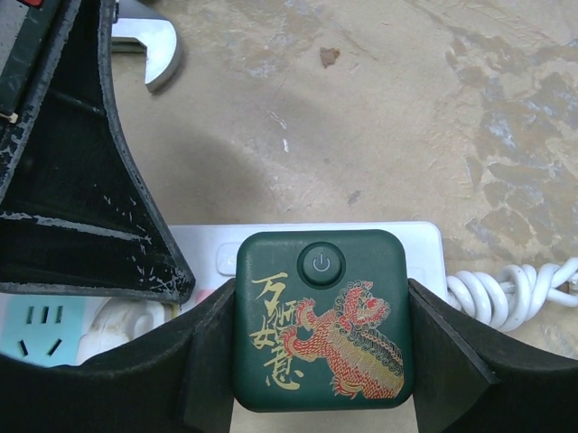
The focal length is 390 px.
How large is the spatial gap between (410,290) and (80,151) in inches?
4.70

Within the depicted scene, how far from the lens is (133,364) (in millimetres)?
72

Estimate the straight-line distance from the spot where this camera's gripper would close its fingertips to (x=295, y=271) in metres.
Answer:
0.03

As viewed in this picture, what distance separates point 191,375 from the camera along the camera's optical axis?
0.294 feet

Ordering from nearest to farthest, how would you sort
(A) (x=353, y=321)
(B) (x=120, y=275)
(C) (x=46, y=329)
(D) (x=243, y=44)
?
1. (A) (x=353, y=321)
2. (B) (x=120, y=275)
3. (C) (x=46, y=329)
4. (D) (x=243, y=44)

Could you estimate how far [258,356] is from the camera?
0.386ft

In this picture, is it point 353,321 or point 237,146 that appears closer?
point 353,321

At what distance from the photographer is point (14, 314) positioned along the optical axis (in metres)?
0.18

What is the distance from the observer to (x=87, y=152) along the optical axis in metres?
0.14

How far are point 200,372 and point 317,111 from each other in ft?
0.62

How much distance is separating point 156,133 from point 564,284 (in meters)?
0.25

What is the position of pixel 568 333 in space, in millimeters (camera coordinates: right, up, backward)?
(154, -64, -198)

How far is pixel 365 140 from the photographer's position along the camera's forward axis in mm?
241

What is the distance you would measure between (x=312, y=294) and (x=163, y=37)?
20.7 centimetres

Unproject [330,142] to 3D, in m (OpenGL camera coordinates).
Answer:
(0.026, 0.045, -0.242)

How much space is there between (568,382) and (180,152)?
0.754 ft

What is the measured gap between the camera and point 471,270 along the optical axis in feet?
0.69

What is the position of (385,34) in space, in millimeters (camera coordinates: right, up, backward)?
(67, 126, -267)

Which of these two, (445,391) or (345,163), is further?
(345,163)

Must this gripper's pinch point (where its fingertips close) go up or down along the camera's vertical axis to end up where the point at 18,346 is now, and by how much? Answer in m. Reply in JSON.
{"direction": "down", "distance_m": 0.029}

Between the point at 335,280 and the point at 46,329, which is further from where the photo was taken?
the point at 46,329

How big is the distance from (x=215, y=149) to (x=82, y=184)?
0.11 meters

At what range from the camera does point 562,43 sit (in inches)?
10.24

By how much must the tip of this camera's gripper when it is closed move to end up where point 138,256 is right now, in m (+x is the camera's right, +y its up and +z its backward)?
(-0.073, 0.012, -0.016)

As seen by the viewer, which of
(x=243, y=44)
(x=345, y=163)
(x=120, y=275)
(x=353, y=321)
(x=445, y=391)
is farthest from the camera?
(x=243, y=44)

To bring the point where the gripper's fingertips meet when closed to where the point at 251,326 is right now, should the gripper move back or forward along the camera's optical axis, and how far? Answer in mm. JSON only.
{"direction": "back", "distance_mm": 26}

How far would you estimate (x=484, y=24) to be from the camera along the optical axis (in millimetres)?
267
